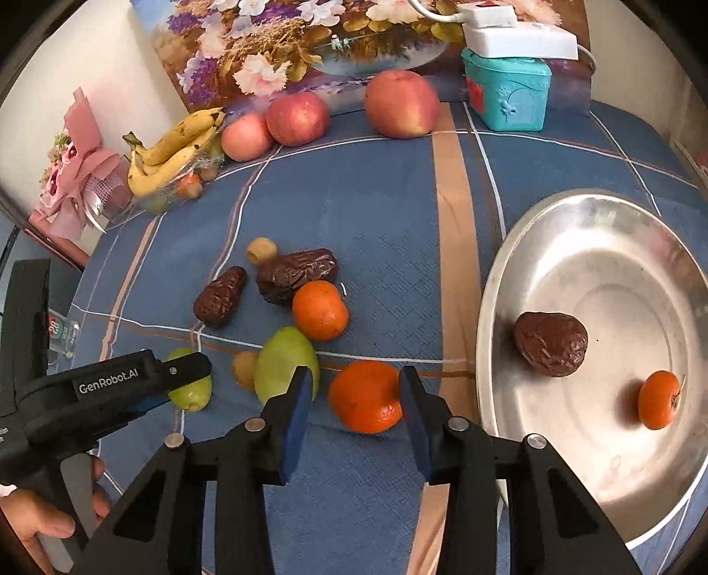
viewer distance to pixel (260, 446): 6.8cm.
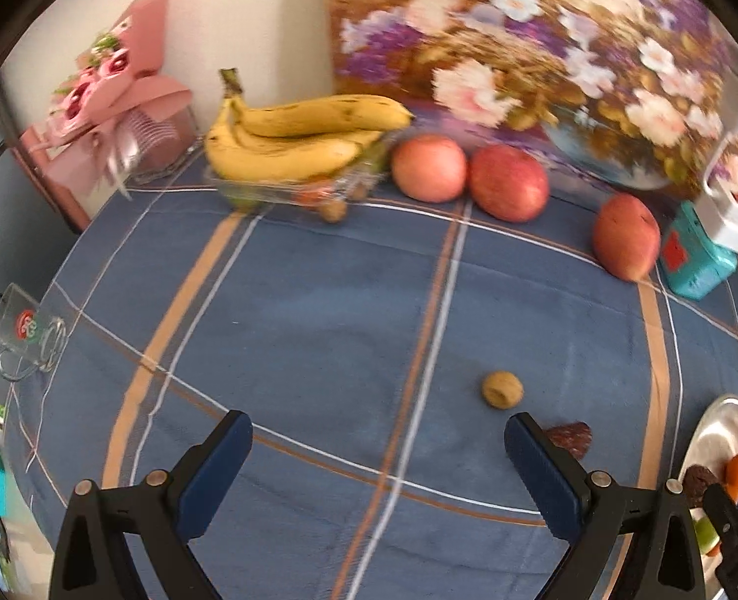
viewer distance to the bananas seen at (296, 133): 25.1cm.
